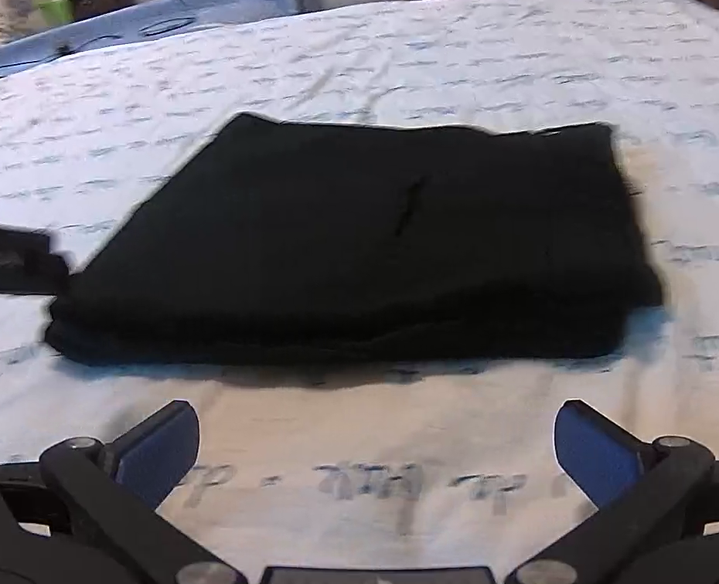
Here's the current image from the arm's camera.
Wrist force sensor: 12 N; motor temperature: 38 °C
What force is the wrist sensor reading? The wrist force sensor reads 12 N.
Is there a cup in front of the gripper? No, there is no cup in front of the gripper.
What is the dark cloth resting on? It is resting on a white sheet with blue markings.
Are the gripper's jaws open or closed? Wide open
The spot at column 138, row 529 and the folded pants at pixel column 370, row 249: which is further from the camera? the folded pants at pixel column 370, row 249
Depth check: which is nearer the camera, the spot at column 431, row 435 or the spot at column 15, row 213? the spot at column 431, row 435
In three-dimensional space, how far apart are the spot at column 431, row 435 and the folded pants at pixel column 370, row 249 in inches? 3.8 inches
